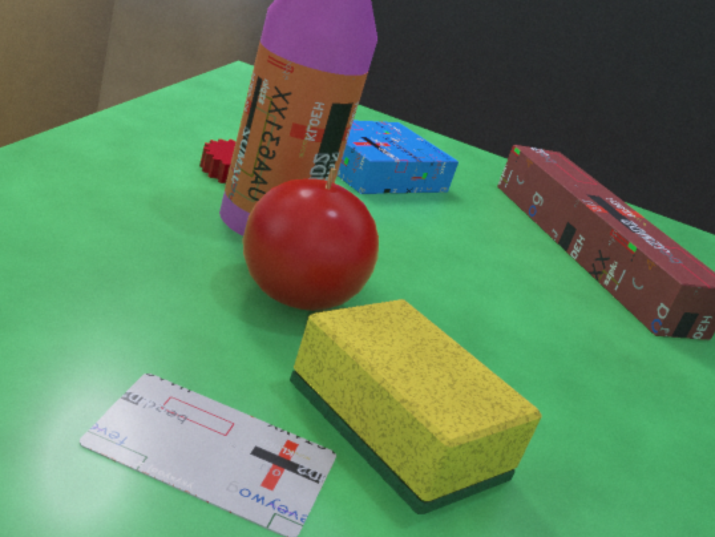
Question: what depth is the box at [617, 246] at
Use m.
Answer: Approximately 0.572 meters.

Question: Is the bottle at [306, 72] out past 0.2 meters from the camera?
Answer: Yep.

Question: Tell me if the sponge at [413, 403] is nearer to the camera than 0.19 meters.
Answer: Nope.

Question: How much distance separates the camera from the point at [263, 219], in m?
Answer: Approximately 0.410 meters.

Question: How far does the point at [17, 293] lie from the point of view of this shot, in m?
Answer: Approximately 0.378 meters.

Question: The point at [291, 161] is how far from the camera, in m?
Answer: Approximately 0.469 meters.

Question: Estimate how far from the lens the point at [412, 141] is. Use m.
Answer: Approximately 0.658 meters.

